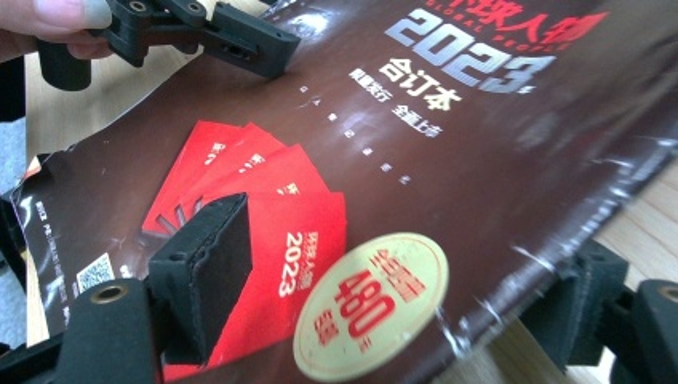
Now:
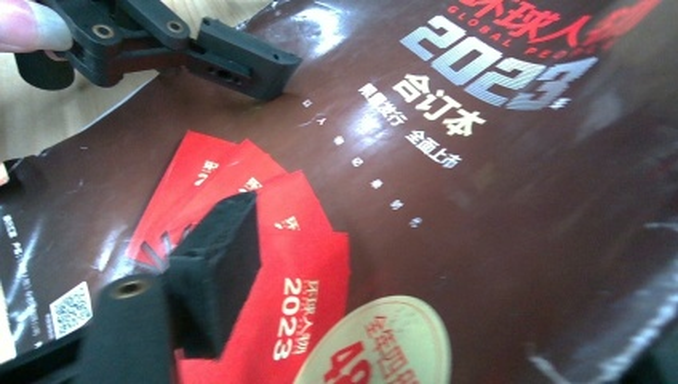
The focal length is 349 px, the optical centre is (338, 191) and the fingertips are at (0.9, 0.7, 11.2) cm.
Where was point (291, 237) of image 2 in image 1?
[292, 200]
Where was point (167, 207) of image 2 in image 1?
[179, 185]
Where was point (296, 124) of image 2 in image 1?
[294, 106]
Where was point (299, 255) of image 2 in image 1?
[300, 214]
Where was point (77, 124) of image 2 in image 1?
[101, 122]
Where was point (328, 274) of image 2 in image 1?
[327, 226]
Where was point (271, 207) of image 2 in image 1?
[273, 176]
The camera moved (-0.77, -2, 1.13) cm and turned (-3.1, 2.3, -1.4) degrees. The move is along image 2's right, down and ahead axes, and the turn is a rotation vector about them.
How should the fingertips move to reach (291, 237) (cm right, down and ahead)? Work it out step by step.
In image 1: (292, 200)
Lens distortion: small
Corrected for the turn = (292, 200) rotated by (3.1, -2.3, 1.4) degrees = (278, 180)
Shift in y = 180 - 237 = -57 px
Pixels from centre = 180 - 191 = -11 px
Depth = (focal length · move down - pixels from centre · move ahead) / shift = (349 · (-2) - (-11) · 1.13) / (-57) = (-698 - (-12.43)) / (-57) = -685.57 / (-57) = 12.0 cm
Right of the camera = (x - centre x) · depth / focal length = (291 - 338) · 12.0 / 349 = -1.6 cm
Down from the camera = (y - centre y) · depth / focal length = (237 - 191) · 12.0 / 349 = 1.6 cm
Offset = (right, down, depth) - fingertips = (-1.6, 1.6, 12.0) - (0.9, 0.7, 11.2) = (-2.5, 0.9, 0.8) cm
Is that point where the fingertips would close? maybe
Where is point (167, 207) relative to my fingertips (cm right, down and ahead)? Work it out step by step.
In image 1: (179, 185)
Lens distortion: small
Corrected for the turn = (179, 185) rotated by (3.1, -2.3, 1.4) degrees = (162, 162)
Shift in y = 162 - 207 = -45 px
Pixels from centre = 162 - 191 = -29 px
Depth = (focal length · move down - pixels from centre · move ahead) / shift = (349 · (-2) - (-29) · 1.13) / (-45) = (-698 - (-32.77)) / (-45) = -665.23 / (-45) = 14.8 cm
Right of the camera = (x - centre x) · depth / focal length = (167 - 338) · 14.8 / 349 = -7.3 cm
Down from the camera = (y - centre y) · depth / focal length = (207 - 191) · 14.8 / 349 = 0.7 cm
Offset = (right, down, depth) - fingertips = (-7.3, 0.7, 14.8) - (0.9, 0.7, 11.2) = (-8.2, 0.0, 3.6) cm
Is that point where the fingertips would close? no
